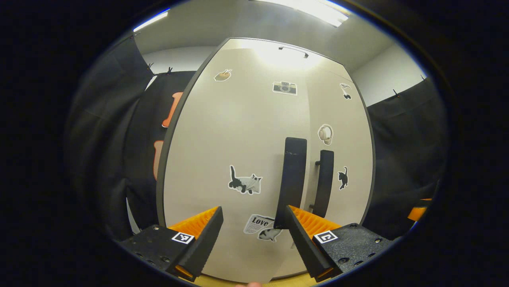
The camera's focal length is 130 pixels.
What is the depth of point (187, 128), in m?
0.21
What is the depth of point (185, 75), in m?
0.72
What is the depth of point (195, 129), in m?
0.21
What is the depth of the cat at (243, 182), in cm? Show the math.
Actual span ~ 5.4 cm
Opposite edges: (230, 177), (261, 189)
Apparent span = sqrt((261 - 230)**2 + (189 - 177)**2) = 33 px
Distance from the camera = focal length * actual span / apparent span = 130 * 5.4 / 33 = 21.3 cm
